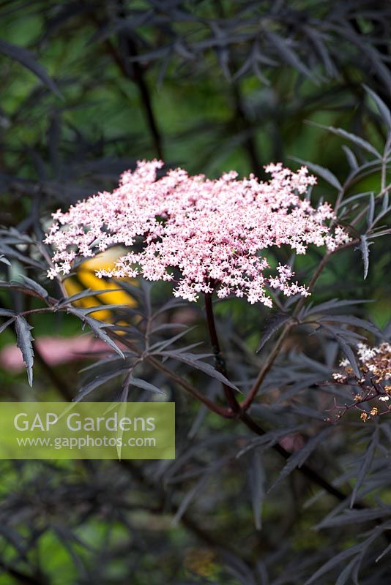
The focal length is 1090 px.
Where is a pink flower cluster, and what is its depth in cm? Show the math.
Position in the image: (196, 230)
Opposite edges: (47, 235), (341, 230)
Size in pixels = √((341 − 47)² + (235 − 230)²) = 294 px
Physical size ≈ 16.0 cm
Depth = focal length × physical size / size in pixels = 1090 × 16.0 / 294 = 59.3 cm
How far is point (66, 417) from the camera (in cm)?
84.9
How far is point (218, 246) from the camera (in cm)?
57.1
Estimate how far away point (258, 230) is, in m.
0.575
